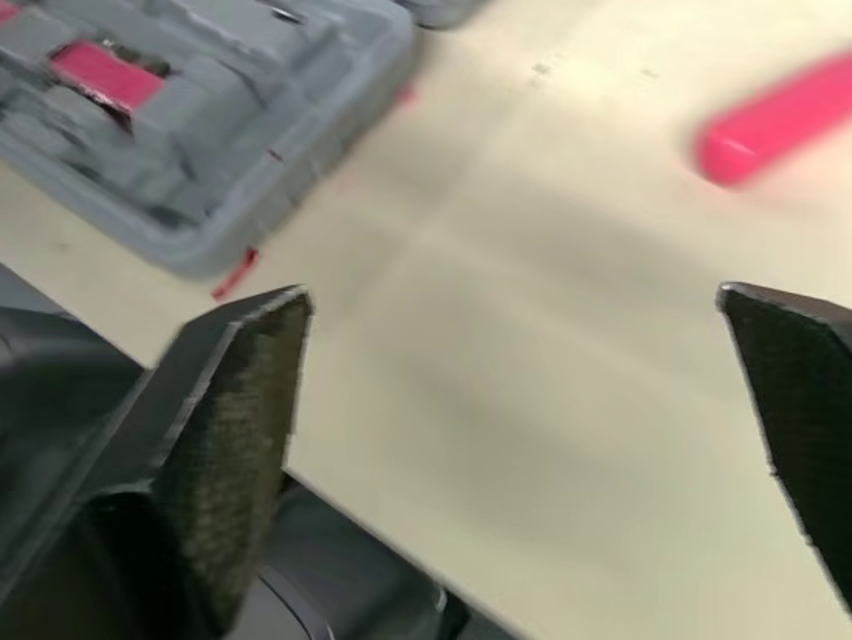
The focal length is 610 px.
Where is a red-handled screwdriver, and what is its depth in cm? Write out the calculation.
Location: (820, 98)
Edges: (810, 66), (843, 123)
Apparent size = sqrt((843 - 810)**2 + (123 - 66)**2) = 66 px
True size ~ 2.1 cm
Distance from the camera = focal length * true size / apparent size = 610 * 2.1 / 66 = 19.4 cm
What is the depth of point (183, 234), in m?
0.17
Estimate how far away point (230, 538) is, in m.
0.07
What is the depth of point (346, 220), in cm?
19.3
